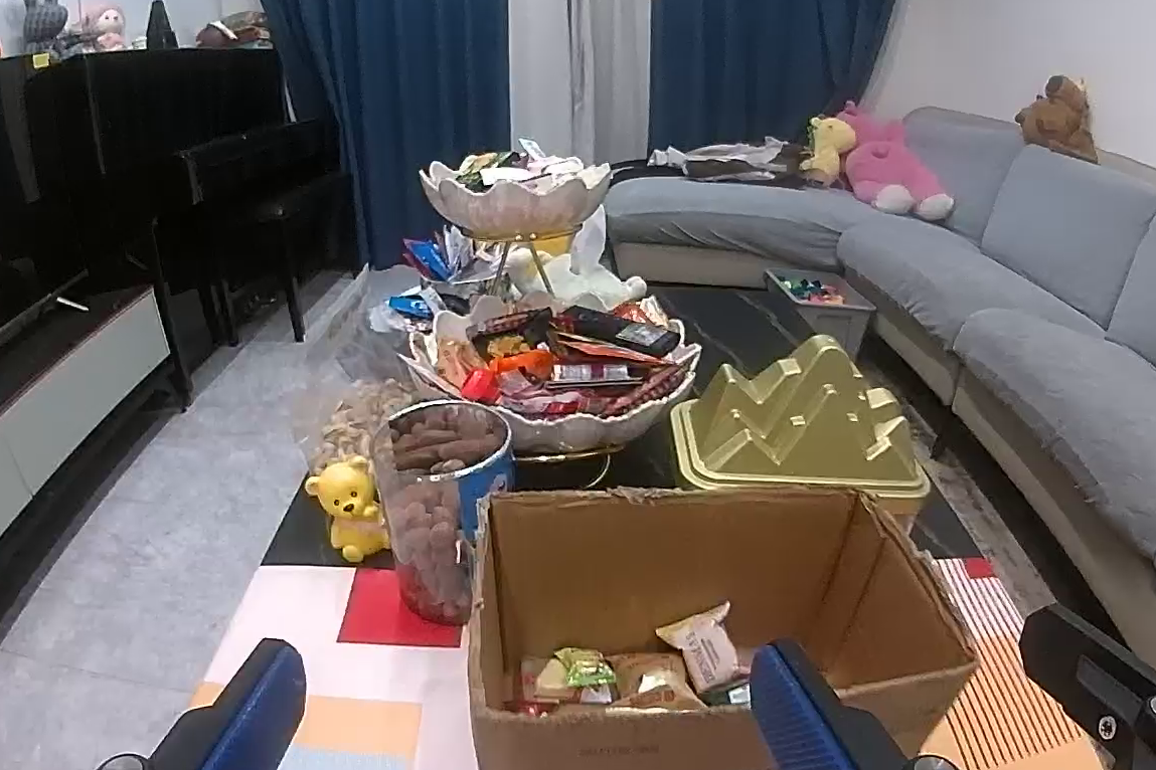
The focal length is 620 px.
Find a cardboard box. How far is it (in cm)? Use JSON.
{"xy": [811, 567], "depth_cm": 36.5}
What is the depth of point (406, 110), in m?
2.181
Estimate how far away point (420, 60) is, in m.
2.062
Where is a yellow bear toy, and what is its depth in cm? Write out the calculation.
Pixel: (346, 490)
Endpoints: (330, 463), (374, 553)
Size in pixels = sqrt((374 - 330)**2 + (553 - 463)**2) = 100 px
Physical size ~ 8.5 cm
Depth = focal length * physical size / size in pixels = 620 * 8.5 / 100 = 52.7 cm
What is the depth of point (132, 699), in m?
0.825
